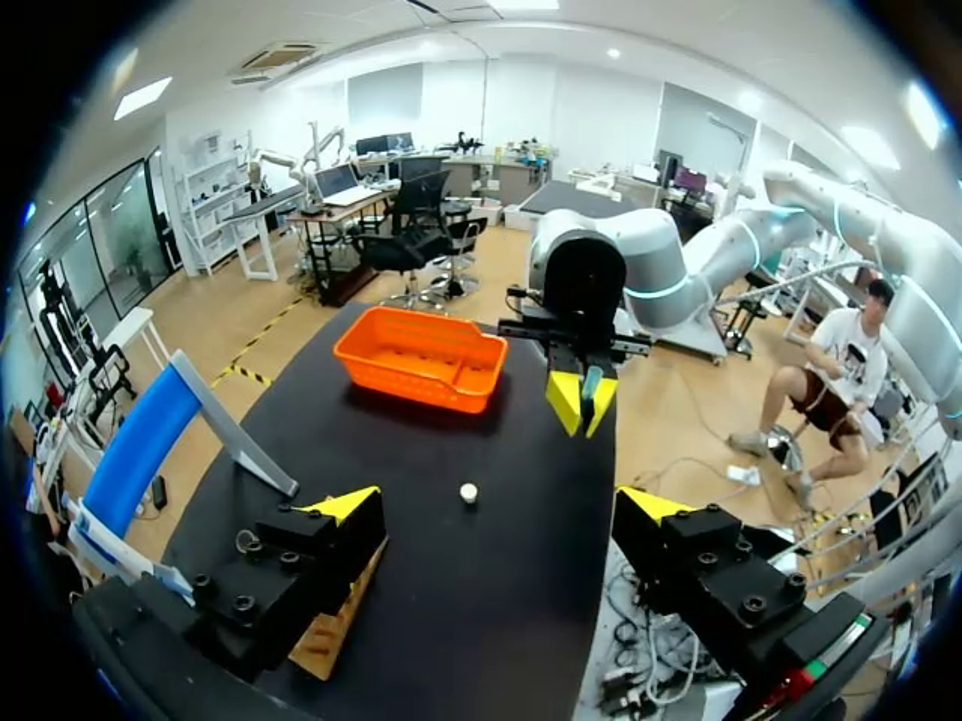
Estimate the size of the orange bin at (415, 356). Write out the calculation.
Physical span ≈ 30.8 cm
Opposite edges: (343, 336), (498, 375)
Span in pixels = sqrt((498 - 343)^2 + (375 - 336)^2) = 160 px
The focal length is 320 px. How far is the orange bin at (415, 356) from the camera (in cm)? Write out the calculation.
Depth = focal length * physical span / span in pixels = 320 * 30.8 / 160 = 61.6 cm
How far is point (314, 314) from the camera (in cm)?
205.2
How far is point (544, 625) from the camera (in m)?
0.310
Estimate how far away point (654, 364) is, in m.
1.849
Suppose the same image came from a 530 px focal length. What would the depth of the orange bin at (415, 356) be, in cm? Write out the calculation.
Depth = focal length * physical span / span in pixels = 530 * 30.8 / 160 = 102.0 cm
